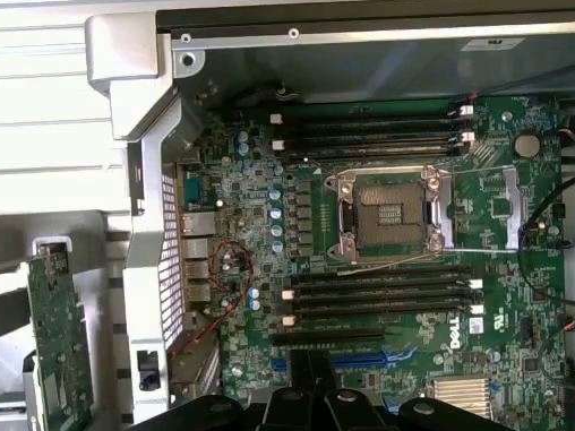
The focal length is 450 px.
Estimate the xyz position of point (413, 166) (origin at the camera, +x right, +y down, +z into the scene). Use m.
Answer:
(0.101, -0.039, 0.364)

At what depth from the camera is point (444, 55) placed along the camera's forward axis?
0.251m

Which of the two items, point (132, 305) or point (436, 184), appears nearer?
point (132, 305)

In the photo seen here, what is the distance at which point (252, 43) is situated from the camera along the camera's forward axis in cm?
21.2

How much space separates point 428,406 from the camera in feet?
0.343

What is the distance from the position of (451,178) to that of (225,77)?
19.7 centimetres

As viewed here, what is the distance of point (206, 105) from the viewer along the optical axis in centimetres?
33.7

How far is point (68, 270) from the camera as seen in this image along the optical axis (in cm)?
33.3

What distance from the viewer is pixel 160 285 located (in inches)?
8.28

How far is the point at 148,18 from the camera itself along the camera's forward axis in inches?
8.20

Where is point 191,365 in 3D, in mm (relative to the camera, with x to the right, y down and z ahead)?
(-60, 95, 274)

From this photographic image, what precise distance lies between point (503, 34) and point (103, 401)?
1.257 ft

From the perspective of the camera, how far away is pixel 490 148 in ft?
1.201

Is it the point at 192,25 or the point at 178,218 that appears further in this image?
the point at 178,218

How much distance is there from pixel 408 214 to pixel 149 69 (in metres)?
0.232

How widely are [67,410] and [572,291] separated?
408 mm

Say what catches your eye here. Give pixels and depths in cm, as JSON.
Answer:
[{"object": "motherboard", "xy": [391, 255], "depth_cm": 36.2}, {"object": "CPU socket", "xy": [391, 213], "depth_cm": 36.2}]
